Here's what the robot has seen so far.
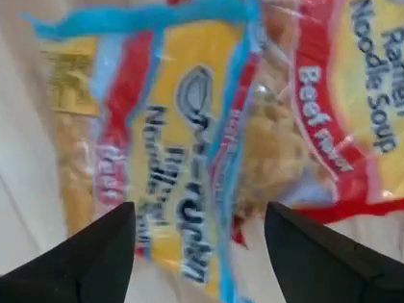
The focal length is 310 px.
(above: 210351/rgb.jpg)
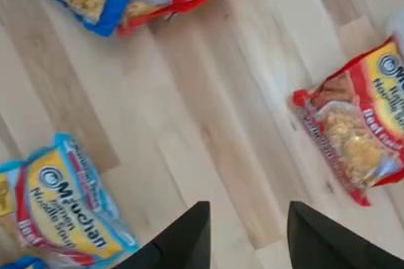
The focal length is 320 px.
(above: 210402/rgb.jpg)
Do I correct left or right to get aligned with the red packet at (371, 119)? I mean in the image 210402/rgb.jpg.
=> Right
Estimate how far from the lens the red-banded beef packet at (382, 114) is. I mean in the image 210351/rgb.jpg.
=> 0.133 m
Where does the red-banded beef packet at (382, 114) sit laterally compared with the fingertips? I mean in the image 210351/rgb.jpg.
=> Right by 0.080 m
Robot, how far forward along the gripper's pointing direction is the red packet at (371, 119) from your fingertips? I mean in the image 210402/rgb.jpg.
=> 0.213 m
